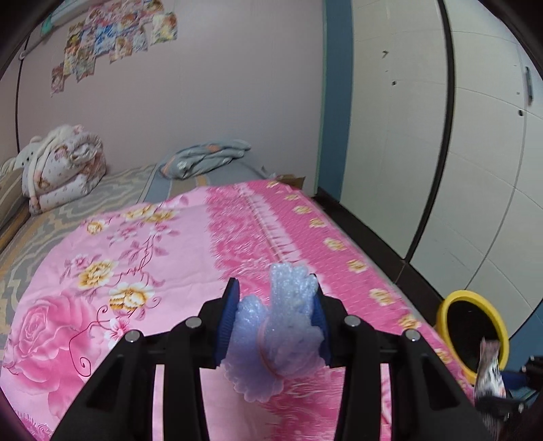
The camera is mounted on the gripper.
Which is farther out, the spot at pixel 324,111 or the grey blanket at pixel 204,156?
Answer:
the spot at pixel 324,111
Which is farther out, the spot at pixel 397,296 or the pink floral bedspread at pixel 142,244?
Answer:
the pink floral bedspread at pixel 142,244
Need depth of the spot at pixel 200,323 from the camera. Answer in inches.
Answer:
roughly 3.0 inches
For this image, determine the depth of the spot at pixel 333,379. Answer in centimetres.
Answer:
roughly 20.8 centimetres
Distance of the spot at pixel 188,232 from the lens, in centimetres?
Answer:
roughly 49.2 centimetres
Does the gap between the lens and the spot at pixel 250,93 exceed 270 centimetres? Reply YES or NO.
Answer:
NO
